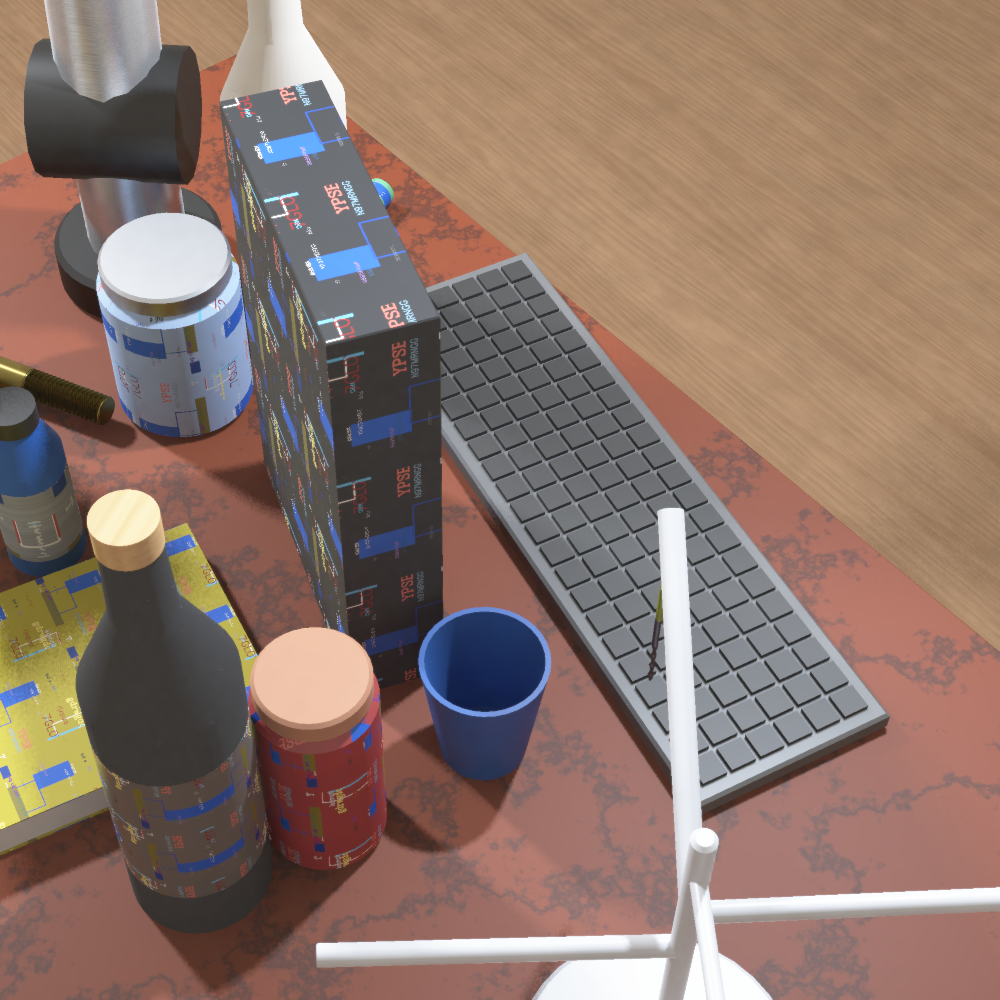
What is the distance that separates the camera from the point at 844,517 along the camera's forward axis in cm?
213.0

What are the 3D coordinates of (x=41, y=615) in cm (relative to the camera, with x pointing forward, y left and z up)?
(105.9, 26.6, -6.7)

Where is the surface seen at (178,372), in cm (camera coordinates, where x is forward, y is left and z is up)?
(112.8, 19.9, 7.9)

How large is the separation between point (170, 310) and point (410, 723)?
0.286 meters

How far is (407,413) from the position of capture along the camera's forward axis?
887mm

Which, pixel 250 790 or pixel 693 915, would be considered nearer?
pixel 693 915

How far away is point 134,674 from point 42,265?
1.845 feet

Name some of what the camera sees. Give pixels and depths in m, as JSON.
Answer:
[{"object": "keyboard", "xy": [598, 537], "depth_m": 1.117}]

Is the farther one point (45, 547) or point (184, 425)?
point (184, 425)

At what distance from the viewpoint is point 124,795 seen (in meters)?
0.860

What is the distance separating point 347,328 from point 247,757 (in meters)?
0.213

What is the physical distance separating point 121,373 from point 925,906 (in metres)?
0.615

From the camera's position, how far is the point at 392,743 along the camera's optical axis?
103.6 centimetres

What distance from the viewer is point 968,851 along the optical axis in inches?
39.33

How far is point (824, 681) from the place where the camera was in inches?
41.27

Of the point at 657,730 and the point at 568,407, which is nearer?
the point at 657,730

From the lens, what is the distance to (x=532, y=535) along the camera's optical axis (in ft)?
3.651

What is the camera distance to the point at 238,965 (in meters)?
0.949
